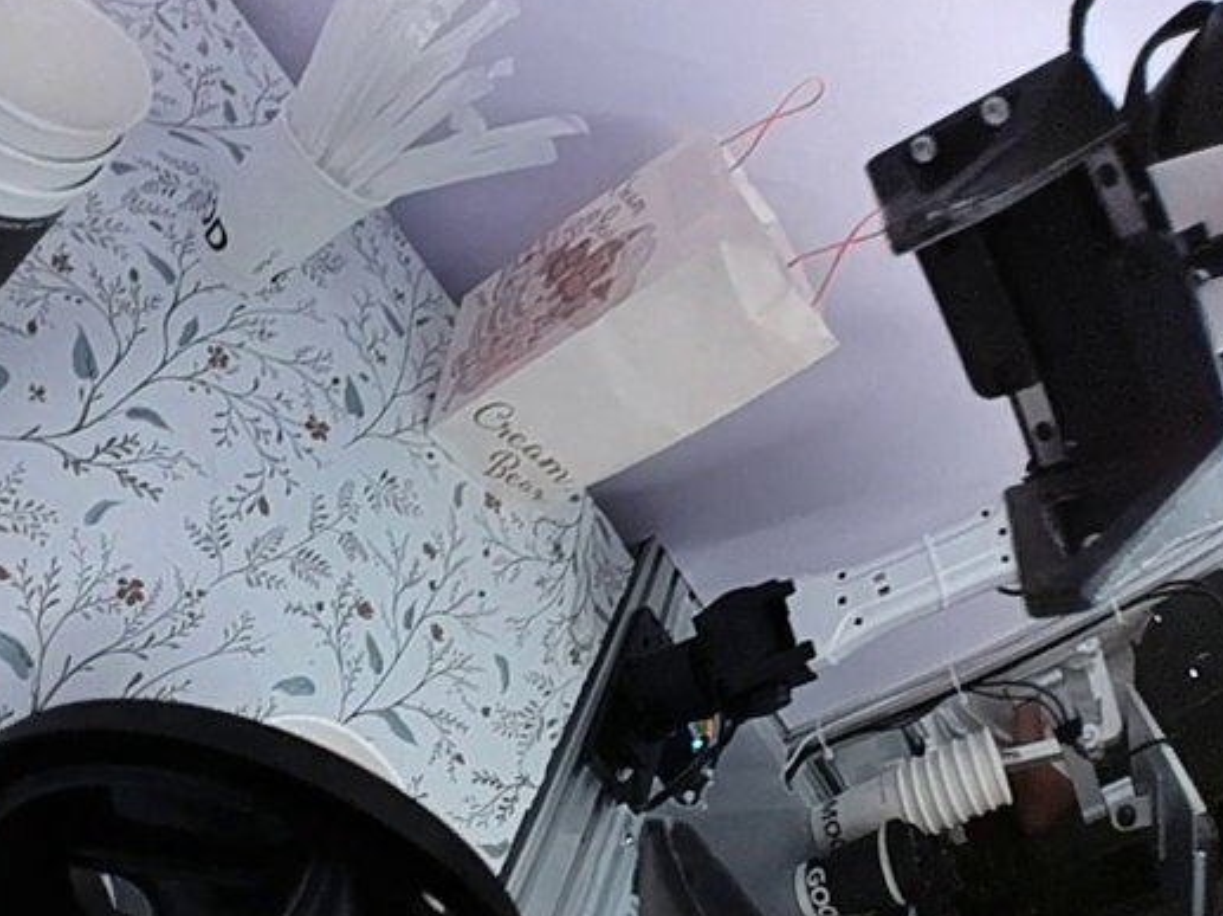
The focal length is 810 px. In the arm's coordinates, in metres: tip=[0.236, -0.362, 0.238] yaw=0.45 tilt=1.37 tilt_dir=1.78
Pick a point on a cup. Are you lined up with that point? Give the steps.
Cup: pixel (31, 60)
Where the gripper would land if lowered vertically: (477, 863)
Error right in the image ~ -0.143 m
Error up in the image ~ 0.235 m
Image right, in the arm's axes = (cos(yaw), sin(yaw)) = (cos(0.45), sin(0.45)) = (0.900, 0.435)
Image up, in the arm's axes = (-sin(yaw), cos(yaw)) = (-0.435, 0.900)
Move = error right * image right + error up * image up = -0.143 * (0.900, 0.435) + 0.235 * (-0.435, 0.900) = (-0.231, 0.149) m
Goal = tip + move = (0.236, -0.362) + (-0.231, 0.149) = (0.005, -0.213) m
Length of the move = sqrt((-0.231)**2 + 0.149**2) = 0.275 m
Lined up (within 0.02 m)? 0.275 >= 0.02, so no
